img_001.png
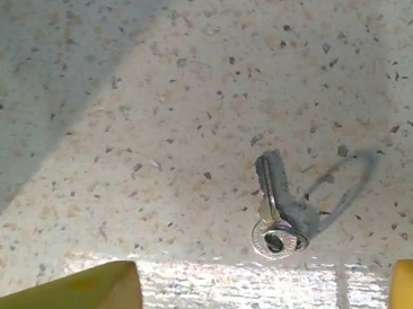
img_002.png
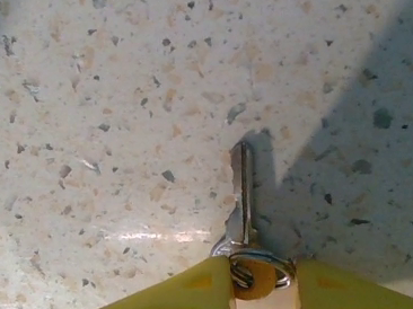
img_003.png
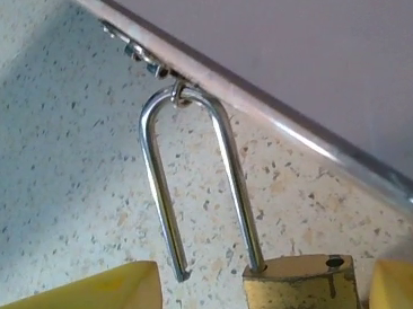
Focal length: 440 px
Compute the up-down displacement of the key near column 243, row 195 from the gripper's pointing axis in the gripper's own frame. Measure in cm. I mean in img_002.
1.7 up
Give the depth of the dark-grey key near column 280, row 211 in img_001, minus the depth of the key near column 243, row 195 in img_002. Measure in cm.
5.7
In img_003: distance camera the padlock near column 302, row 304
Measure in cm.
9.5
